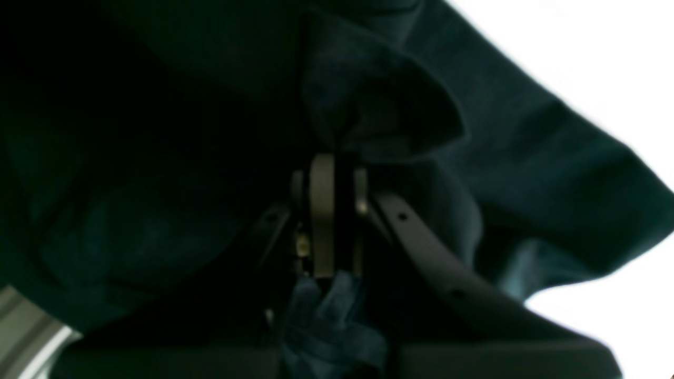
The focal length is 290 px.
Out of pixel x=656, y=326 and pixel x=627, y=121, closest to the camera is pixel x=627, y=121.
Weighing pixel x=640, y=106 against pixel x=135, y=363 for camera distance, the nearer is pixel x=135, y=363.
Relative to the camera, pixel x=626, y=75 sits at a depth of 12.3cm.
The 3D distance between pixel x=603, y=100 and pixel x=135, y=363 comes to 17.8cm.
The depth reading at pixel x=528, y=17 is 11.4cm.
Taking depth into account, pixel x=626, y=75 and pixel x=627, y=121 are 2.0cm apart.
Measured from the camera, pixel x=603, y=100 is 12.5cm away.
